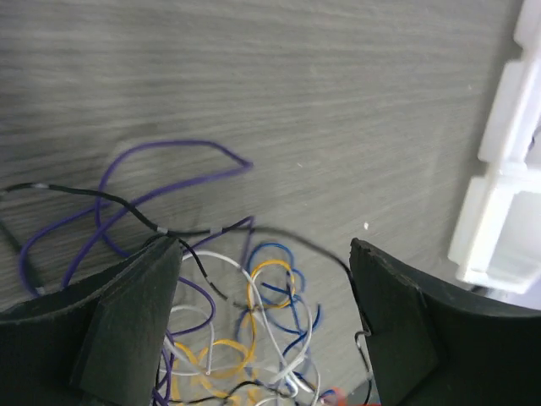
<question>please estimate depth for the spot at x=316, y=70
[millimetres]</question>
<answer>approx. 178 mm</answer>
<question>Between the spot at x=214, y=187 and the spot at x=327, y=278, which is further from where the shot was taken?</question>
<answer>the spot at x=327, y=278</answer>
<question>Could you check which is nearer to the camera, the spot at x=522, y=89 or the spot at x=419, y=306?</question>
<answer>the spot at x=419, y=306</answer>
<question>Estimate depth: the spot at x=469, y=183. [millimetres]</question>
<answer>approx. 372 mm</answer>
